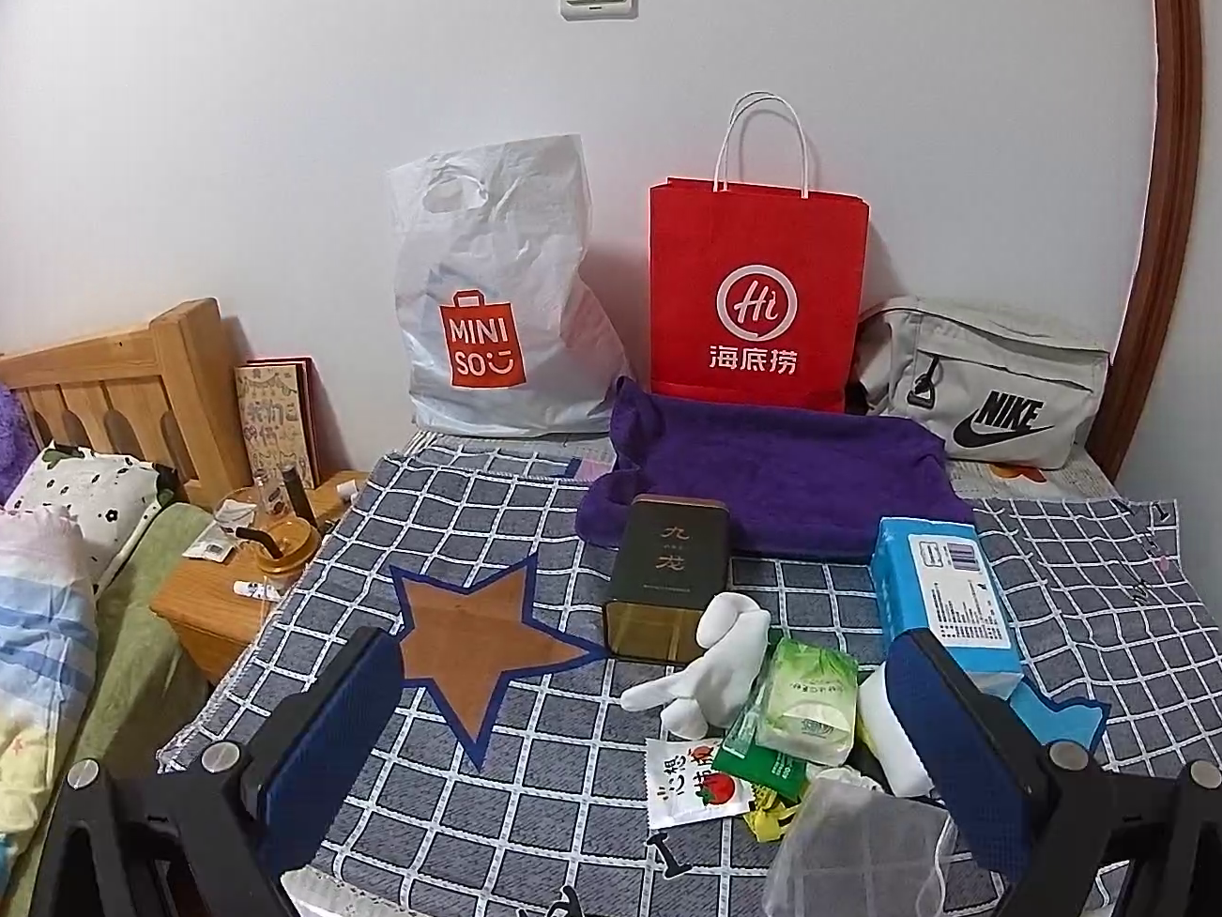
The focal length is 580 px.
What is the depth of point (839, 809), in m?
0.270
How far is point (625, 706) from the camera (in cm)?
33.3
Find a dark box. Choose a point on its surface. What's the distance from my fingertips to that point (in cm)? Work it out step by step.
Where the fingertips would meet: at (645, 618), depth ≈ 13.1 cm
Dark box: at (673, 555), depth ≈ 40.0 cm
Forward = object depth − fingertip depth = 40.0 − 13.1 = 26.9 cm
Right of the fingertips ≈ 1.9 cm
Down from the fingertips ≈ 2.6 cm
Straight-line distance = √(forward² + right² + down²) = √(26.9² + 1.9² + 2.6²) = 27.1 cm
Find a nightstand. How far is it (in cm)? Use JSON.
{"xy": [214, 622], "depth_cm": 59.1}
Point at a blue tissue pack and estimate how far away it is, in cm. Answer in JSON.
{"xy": [928, 568], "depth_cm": 39.2}
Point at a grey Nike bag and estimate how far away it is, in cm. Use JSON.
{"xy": [1007, 386], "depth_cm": 57.1}
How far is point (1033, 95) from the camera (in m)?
0.498
